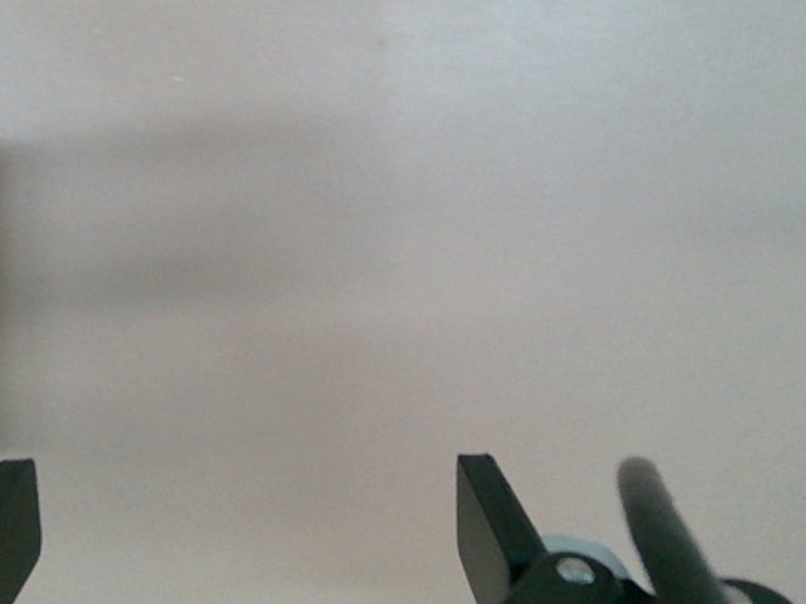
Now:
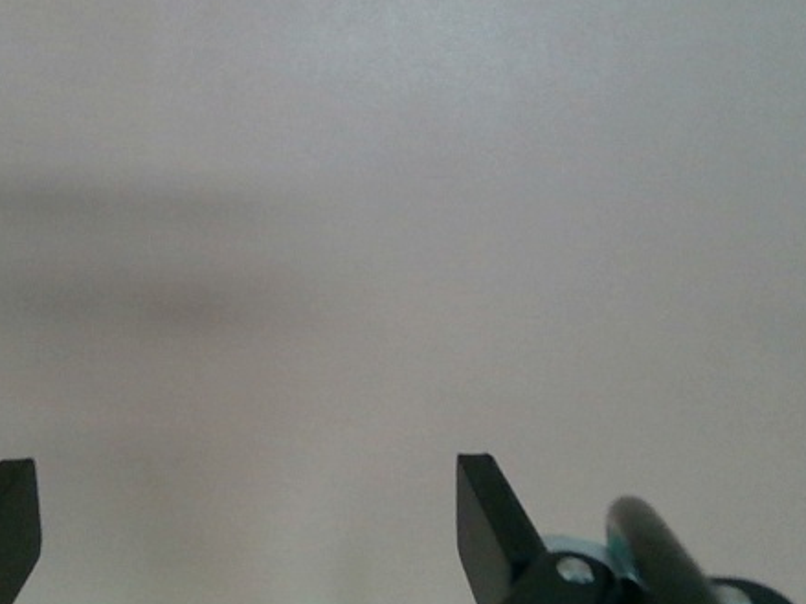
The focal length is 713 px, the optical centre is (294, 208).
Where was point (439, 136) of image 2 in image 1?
[745, 237]
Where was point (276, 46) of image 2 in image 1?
[540, 157]
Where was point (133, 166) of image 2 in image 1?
[382, 309]
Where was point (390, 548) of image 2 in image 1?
out of view
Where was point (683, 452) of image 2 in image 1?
out of view
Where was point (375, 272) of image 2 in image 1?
[675, 398]
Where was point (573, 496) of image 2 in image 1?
out of view
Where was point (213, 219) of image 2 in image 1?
[480, 358]
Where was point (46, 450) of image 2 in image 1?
out of view
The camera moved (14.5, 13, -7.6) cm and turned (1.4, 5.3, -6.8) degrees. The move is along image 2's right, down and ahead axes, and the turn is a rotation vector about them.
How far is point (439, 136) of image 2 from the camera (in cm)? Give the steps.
In image 1: (745, 237)
Lens distortion: small
With the camera's turn undone = (745, 237) rotated by (-1.4, -5.3, 6.8) degrees = (651, 299)
Parallax in x = 651 − 439 = 212 px
Pixels from centre = 651 − 294 = 357 px
Depth = (focal length × move right − pixels from centre × move ahead) / parallax = (713 × 14.5 − 357 × (-7.6)) / 212 = (10338.5 − (-2713.2)) / 212 = 13051.7 / 212 = 61.6 cm
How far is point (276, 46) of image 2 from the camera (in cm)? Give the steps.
In image 1: (540, 157)
Lens distortion: small
With the camera's turn undone = (540, 157) rotated by (-1.4, -5.3, 6.8) degrees = (471, 200)
Parallax in x = 471 − 276 = 195 px
Pixels from centre = 471 − 294 = 177 px
Depth = (focal length × move right − pixels from centre × move ahead) / parallax = (713 × 14.5 − 177 × (-7.6)) / 195 = (10338.5 − (-1345.2)) / 195 = 11683.7 / 195 = 59.9 cm
